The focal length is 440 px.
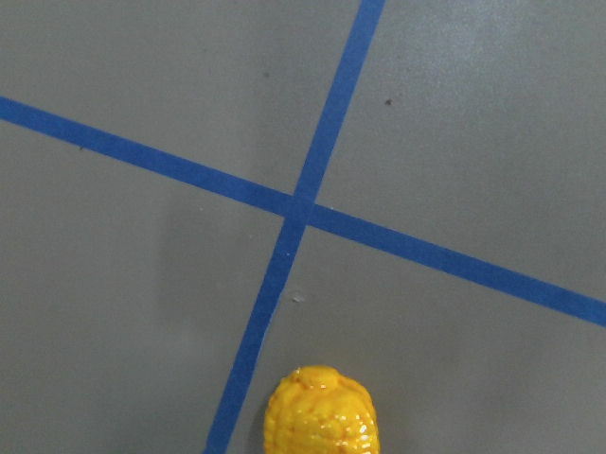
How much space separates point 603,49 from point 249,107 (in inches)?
6.07

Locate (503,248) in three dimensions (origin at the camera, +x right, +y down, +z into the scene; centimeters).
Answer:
(8.7, 1.0, 18.9)

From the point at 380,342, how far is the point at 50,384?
15.2 centimetres

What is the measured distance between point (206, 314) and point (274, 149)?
0.261 feet

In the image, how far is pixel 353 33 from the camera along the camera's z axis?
0.191 meters

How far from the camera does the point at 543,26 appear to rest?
0.612 feet

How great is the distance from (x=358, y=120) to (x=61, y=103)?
134mm

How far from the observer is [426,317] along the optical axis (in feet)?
0.628

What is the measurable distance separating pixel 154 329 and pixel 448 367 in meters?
0.132

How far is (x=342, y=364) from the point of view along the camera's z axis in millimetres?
194

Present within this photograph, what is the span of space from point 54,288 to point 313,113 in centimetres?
14.2

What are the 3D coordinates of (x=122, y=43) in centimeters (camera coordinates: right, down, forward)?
(-8.1, -8.2, 19.6)

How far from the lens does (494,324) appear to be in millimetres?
190

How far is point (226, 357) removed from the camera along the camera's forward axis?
0.643 ft

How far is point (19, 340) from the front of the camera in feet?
0.659

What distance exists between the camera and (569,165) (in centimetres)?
18.7

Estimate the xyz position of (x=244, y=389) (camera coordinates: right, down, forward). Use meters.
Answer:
(-0.026, 0.074, 0.196)

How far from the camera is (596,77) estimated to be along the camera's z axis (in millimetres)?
186
